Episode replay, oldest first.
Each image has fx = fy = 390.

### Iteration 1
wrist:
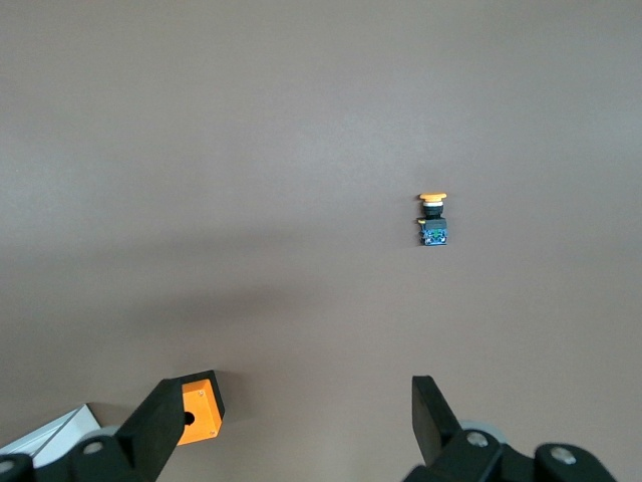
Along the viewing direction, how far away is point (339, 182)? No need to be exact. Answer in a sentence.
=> From the lens, point (339, 182) is about 586 mm away.
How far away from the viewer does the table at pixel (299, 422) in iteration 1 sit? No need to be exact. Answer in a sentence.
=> The table at pixel (299, 422) in iteration 1 sits 640 mm from the camera.

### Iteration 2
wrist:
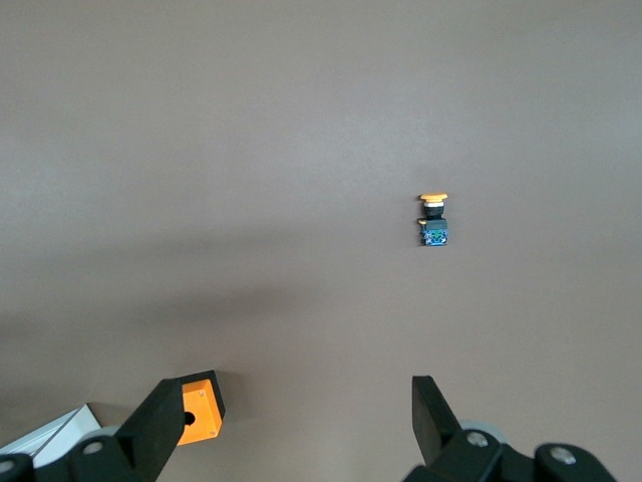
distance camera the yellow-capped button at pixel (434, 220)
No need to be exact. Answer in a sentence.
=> The camera's distance to the yellow-capped button at pixel (434, 220) comes out to 577 mm.
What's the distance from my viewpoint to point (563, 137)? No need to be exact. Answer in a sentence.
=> The range from the camera to point (563, 137) is 590 mm.
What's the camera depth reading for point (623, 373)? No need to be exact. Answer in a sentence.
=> The distance between the lens and point (623, 373) is 653 mm.
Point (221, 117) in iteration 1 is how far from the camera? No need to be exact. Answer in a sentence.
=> Point (221, 117) in iteration 1 sits 565 mm from the camera.

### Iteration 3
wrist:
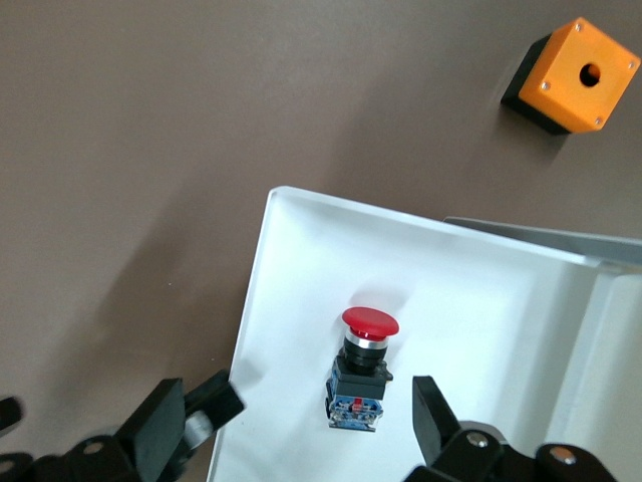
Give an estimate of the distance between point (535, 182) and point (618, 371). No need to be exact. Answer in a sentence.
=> Point (535, 182) and point (618, 371) are 269 mm apart.
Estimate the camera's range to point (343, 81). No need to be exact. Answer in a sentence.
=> The estimated depth of point (343, 81) from the camera is 393 mm.
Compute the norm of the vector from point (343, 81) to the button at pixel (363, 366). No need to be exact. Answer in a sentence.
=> Measured point to point, point (343, 81) and the button at pixel (363, 366) are 281 mm apart.

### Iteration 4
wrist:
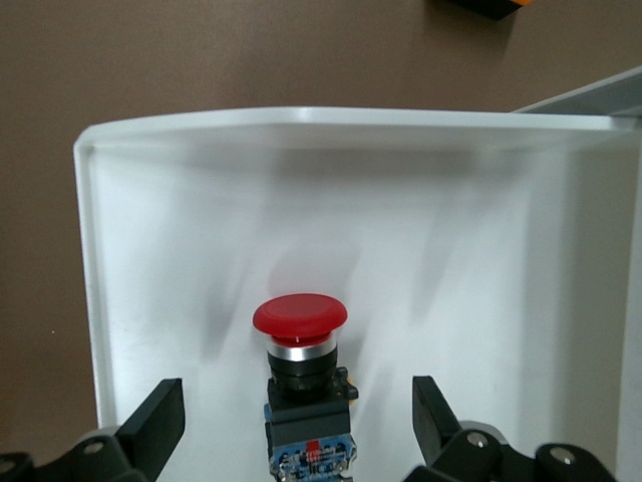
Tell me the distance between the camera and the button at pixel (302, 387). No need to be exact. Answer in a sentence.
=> The button at pixel (302, 387) sits 158 mm from the camera.
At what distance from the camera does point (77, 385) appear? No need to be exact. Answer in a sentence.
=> Point (77, 385) has a depth from the camera of 305 mm.

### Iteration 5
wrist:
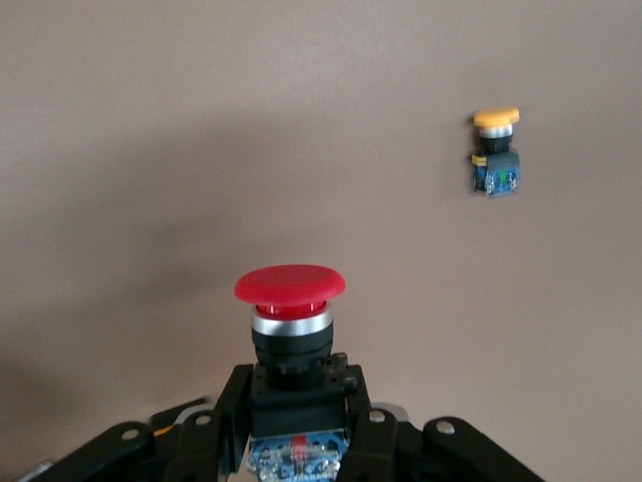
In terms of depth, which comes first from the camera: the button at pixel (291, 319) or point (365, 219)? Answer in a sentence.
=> Of the button at pixel (291, 319) and point (365, 219), the lower depth value goes to the button at pixel (291, 319).
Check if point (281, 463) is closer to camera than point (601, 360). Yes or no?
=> yes
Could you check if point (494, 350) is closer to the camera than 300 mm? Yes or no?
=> no

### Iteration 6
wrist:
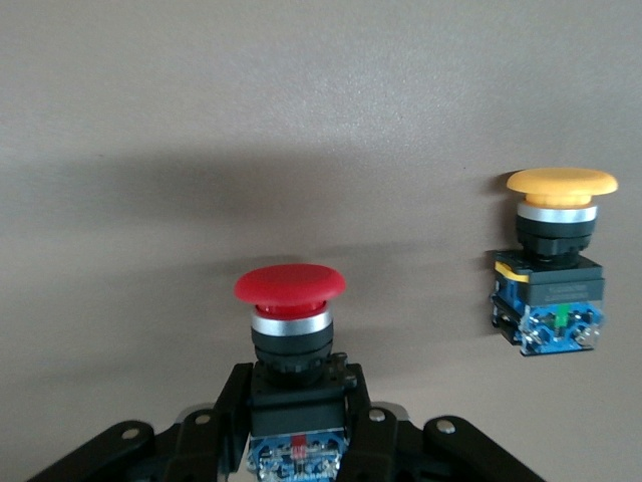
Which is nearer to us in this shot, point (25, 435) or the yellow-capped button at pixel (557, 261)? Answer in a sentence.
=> In the comparison between point (25, 435) and the yellow-capped button at pixel (557, 261), the closer to the camera is the yellow-capped button at pixel (557, 261).
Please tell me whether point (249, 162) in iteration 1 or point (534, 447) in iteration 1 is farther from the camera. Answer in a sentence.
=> As for point (249, 162) in iteration 1 and point (534, 447) in iteration 1, the farther away is point (534, 447) in iteration 1.
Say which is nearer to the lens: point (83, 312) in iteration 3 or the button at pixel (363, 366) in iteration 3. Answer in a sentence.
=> Measured from the camera, the closer of point (83, 312) in iteration 3 and the button at pixel (363, 366) in iteration 3 is the button at pixel (363, 366) in iteration 3.
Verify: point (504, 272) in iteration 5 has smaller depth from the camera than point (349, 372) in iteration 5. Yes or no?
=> no
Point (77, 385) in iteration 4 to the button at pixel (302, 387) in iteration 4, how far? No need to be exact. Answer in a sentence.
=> Measured in 3D, the distance from point (77, 385) in iteration 4 to the button at pixel (302, 387) in iteration 4 is 243 mm.
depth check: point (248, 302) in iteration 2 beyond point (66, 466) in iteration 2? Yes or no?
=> yes
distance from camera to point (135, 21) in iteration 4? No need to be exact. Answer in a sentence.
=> Relative to the camera, point (135, 21) in iteration 4 sits at a depth of 277 mm.
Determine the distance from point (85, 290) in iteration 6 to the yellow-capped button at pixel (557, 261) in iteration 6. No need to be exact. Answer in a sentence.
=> Measured point to point, point (85, 290) in iteration 6 and the yellow-capped button at pixel (557, 261) in iteration 6 are 201 mm apart.
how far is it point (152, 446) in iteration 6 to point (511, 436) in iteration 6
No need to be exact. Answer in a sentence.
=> Point (152, 446) in iteration 6 and point (511, 436) in iteration 6 are 184 mm apart.
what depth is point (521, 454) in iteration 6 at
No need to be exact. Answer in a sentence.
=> Seen from the camera, point (521, 454) in iteration 6 lies at a depth of 210 mm.
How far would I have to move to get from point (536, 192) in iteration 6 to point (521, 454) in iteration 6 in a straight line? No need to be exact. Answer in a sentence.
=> In the real scene, point (536, 192) in iteration 6 and point (521, 454) in iteration 6 are separated by 149 mm, point to point.
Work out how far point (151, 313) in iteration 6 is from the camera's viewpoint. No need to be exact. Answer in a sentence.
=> The camera sees point (151, 313) in iteration 6 at a depth of 175 mm.
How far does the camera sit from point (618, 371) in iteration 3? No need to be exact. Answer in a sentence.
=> The distance between the lens and point (618, 371) in iteration 3 is 216 mm.
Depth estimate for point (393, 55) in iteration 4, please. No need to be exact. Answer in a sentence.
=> The distance between the lens and point (393, 55) in iteration 4 is 320 mm.
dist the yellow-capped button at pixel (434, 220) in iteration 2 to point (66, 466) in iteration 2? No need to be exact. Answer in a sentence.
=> The estimated distance from point (66, 466) in iteration 2 to the yellow-capped button at pixel (434, 220) in iteration 2 is 539 mm.
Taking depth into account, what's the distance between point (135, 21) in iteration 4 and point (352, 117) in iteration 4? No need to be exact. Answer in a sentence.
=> Taking depth into account, point (135, 21) in iteration 4 and point (352, 117) in iteration 4 are 249 mm apart.
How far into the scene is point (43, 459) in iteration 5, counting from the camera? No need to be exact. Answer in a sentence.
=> The estimated depth of point (43, 459) in iteration 5 from the camera is 467 mm.
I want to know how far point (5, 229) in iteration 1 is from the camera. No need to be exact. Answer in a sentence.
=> From the lens, point (5, 229) in iteration 1 is about 574 mm away.
